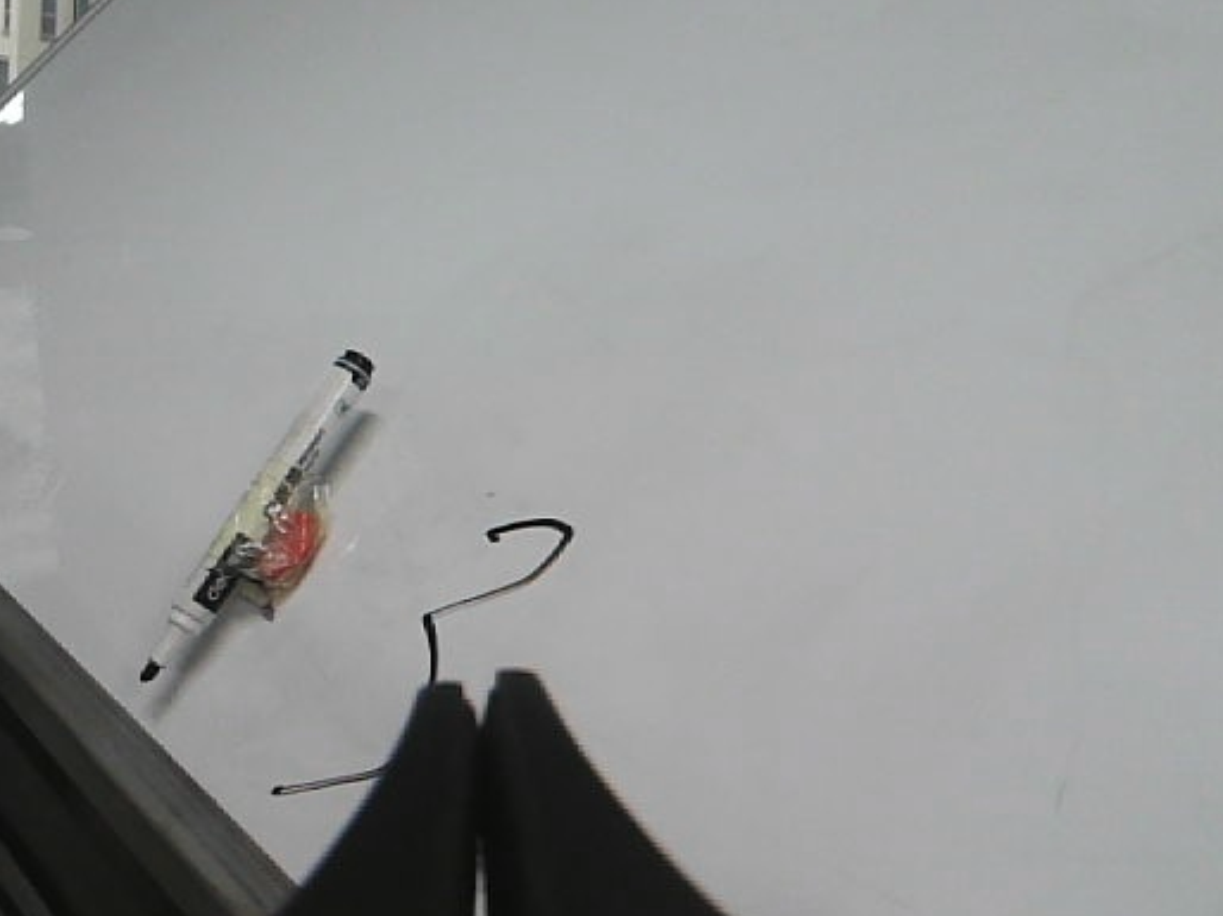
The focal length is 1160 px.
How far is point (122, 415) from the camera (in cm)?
54.1
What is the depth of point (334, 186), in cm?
56.8
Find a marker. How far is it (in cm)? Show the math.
Pixel: (224, 567)
Opposite edges: (154, 676), (360, 353)
Size in the image = sqrt((360 - 154)^2 + (676 - 353)^2) = 383 px
True size ≈ 13.5 cm
Distance from the camera = focal length * true size / size in the image = 1160 * 13.5 / 383 = 40.9 cm
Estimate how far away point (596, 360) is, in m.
0.410
